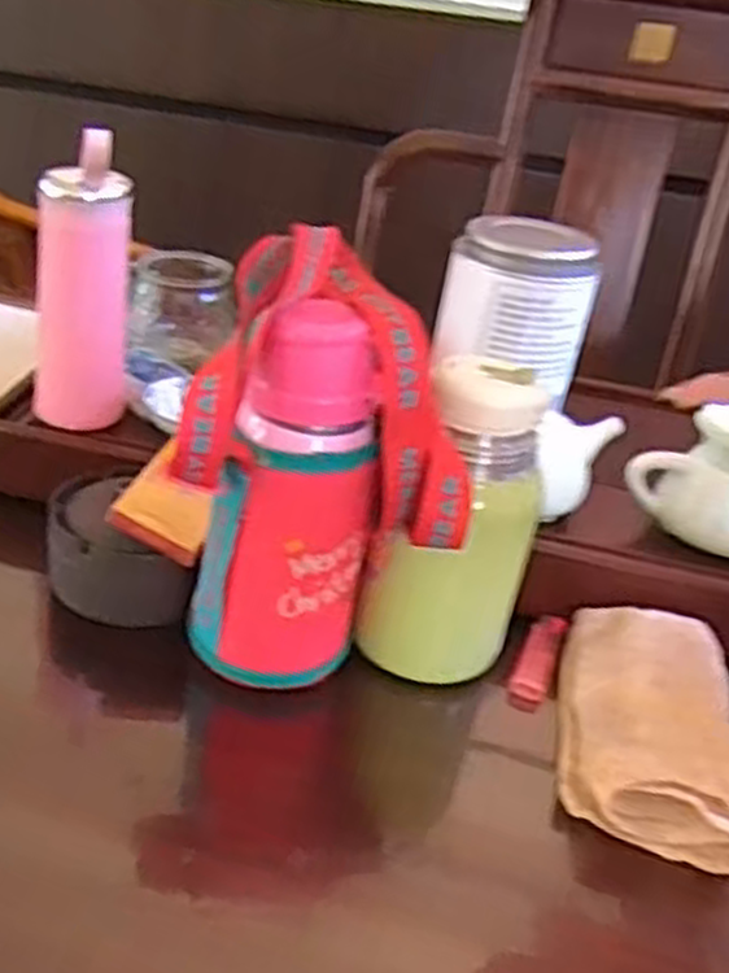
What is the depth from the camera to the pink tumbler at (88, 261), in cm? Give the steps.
Opposite edges: (86, 127), (81, 431)
True span across the view ≈ 20.7 cm
Apparent span = sqrt((86 - 81)^2 + (431 - 127)^2) = 304 px
Focal length ≈ 1000 px
Depth = focal length * true span / apparent span = 1000 * 20.7 / 304 = 68.1 cm
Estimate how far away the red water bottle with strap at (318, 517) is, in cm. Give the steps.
Opposite edges: (292, 224), (339, 666)
True span across the view ≈ 24.8 cm
Apparent span = sqrt((339 - 292)^2 + (666 - 224)^2) = 444 px
Depth = focal length * true span / apparent span = 1000 * 24.8 / 444 = 55.9 cm
